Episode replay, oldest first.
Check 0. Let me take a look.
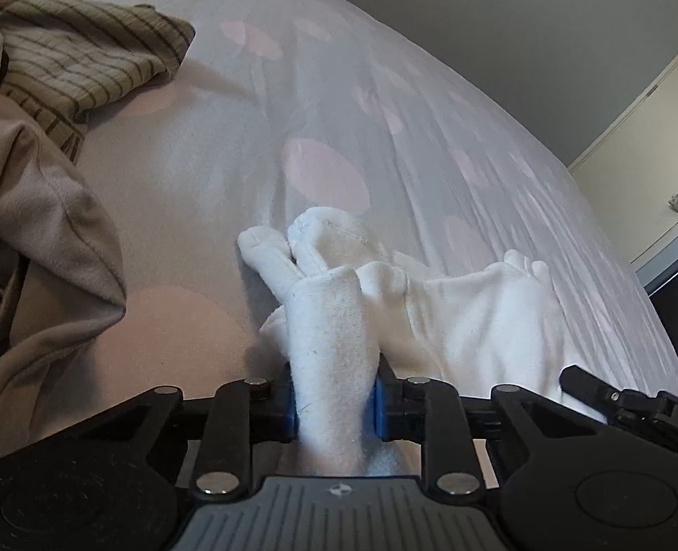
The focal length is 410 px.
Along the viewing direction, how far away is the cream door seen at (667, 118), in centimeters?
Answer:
162.6 centimeters.
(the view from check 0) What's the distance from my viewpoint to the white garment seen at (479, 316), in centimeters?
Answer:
22.6 centimeters.
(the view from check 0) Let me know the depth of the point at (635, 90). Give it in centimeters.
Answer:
177.4 centimeters.
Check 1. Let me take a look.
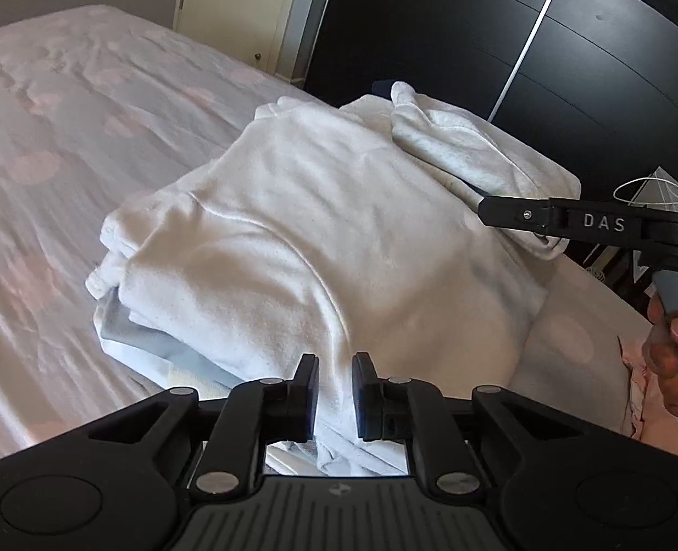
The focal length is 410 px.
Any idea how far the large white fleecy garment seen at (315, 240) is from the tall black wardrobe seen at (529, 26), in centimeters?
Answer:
137.1 centimeters.
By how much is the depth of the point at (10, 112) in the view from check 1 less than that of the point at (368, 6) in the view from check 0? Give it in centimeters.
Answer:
105.4 centimeters.
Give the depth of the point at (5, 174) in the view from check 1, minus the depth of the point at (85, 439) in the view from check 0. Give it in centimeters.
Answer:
30.1 centimeters.
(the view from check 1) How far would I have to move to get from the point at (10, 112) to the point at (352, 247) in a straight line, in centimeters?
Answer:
59.7 centimeters.
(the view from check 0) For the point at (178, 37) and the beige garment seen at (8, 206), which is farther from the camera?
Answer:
The point at (178, 37).
